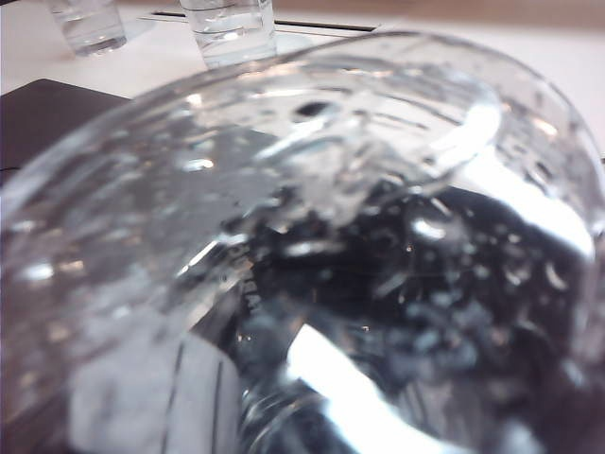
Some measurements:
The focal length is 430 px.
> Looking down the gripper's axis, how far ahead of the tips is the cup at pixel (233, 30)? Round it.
12 inches.
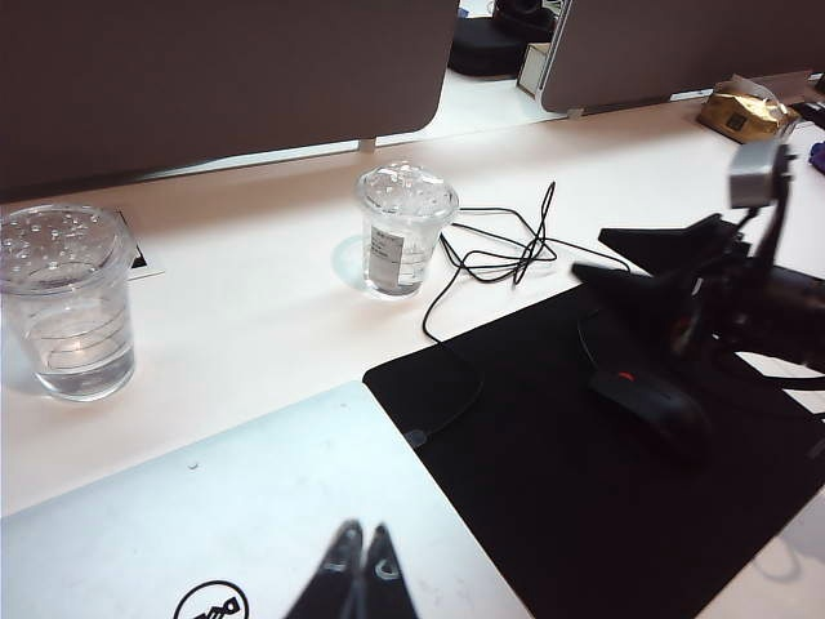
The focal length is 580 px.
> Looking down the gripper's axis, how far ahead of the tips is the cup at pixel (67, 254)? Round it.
11 inches.
